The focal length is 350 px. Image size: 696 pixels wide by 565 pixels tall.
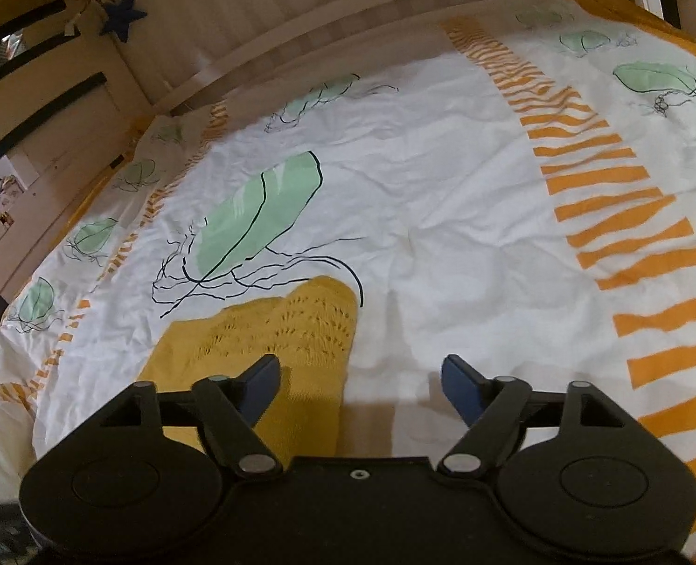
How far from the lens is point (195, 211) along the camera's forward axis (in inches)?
22.44

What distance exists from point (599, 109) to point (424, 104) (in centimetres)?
25.0

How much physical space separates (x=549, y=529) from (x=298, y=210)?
1.242 feet

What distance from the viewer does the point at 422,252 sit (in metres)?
0.247

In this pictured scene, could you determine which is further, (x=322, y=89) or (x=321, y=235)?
(x=322, y=89)

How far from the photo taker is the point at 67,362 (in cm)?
40.8

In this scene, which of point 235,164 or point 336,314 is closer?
point 336,314

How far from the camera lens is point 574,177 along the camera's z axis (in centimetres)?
22.7

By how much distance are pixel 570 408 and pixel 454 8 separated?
1.060 m

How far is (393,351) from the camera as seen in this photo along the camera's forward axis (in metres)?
0.197

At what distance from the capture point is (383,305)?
225 mm

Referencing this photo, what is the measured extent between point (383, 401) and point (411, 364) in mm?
26

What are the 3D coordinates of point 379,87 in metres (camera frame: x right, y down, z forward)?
(0.057, -0.375, 0.596)

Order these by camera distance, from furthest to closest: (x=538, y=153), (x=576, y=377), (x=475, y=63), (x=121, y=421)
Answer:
(x=475, y=63)
(x=538, y=153)
(x=576, y=377)
(x=121, y=421)

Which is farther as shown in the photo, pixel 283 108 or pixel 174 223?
pixel 283 108

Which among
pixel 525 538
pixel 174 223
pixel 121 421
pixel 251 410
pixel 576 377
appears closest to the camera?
pixel 525 538

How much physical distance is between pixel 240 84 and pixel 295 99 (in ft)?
1.343

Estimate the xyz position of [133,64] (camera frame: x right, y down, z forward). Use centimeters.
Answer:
(-87.9, -88.0, 100.5)

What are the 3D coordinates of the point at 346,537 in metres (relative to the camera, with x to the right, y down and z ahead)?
(-0.001, 0.037, 0.041)

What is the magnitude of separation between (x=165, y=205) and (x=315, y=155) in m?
0.425

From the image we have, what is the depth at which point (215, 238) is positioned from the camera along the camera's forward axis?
0.451 metres

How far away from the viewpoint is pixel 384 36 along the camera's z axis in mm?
802

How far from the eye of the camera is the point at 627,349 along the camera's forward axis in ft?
0.424
